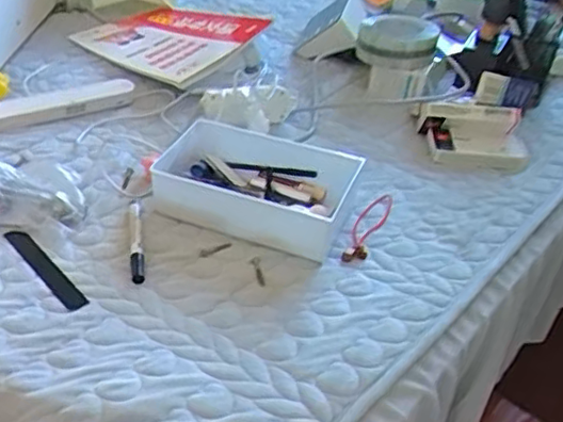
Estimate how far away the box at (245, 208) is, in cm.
81.9
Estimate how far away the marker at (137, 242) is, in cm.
76.1
